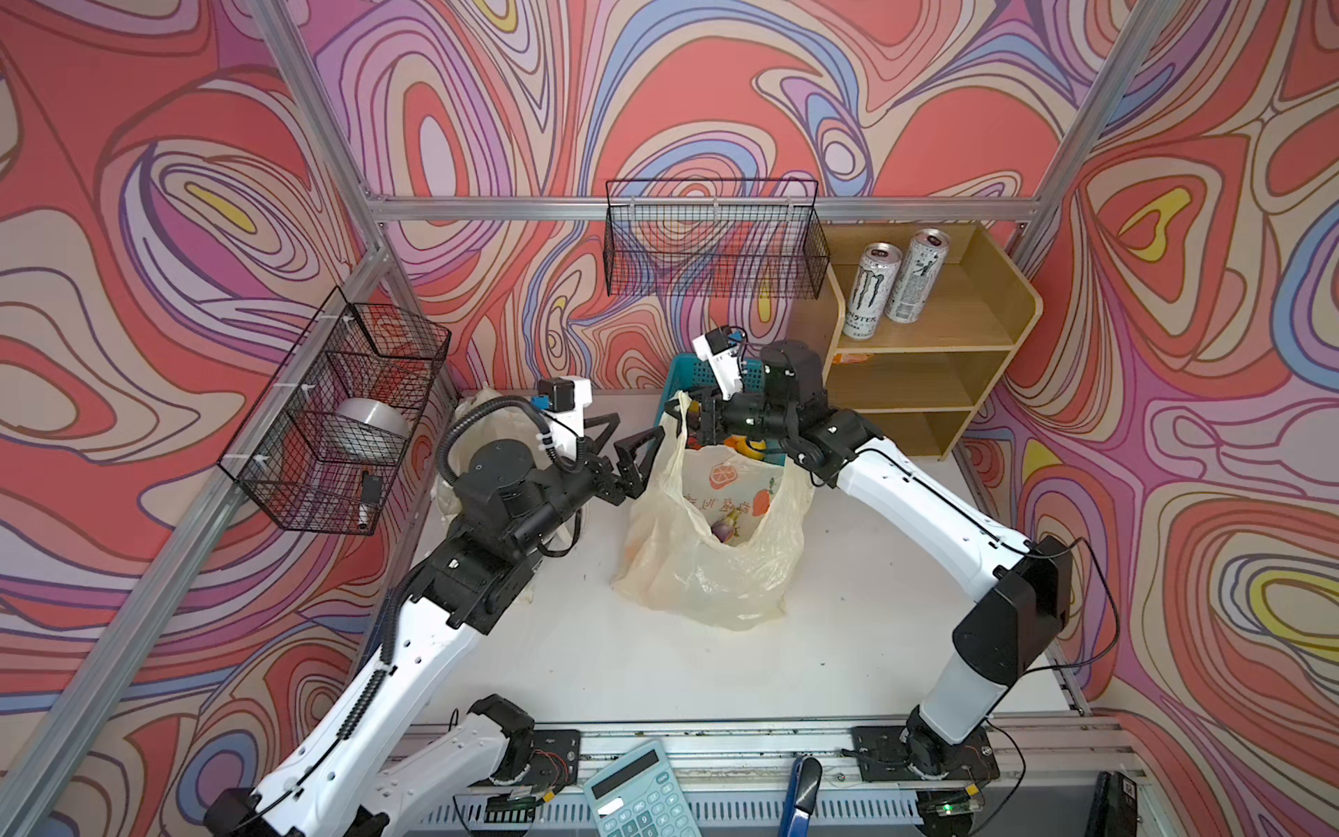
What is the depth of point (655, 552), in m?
0.84
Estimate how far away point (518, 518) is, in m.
0.48
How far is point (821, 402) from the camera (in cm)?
61.1
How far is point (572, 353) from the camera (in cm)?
120.2
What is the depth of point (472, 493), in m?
0.44
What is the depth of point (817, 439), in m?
0.57
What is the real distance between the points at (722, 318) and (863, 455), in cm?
67.5
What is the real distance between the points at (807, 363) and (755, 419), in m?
0.11
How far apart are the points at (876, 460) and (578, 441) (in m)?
0.32
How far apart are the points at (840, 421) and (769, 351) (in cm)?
11.5
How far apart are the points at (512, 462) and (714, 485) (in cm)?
47.5
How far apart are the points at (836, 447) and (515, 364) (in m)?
0.88
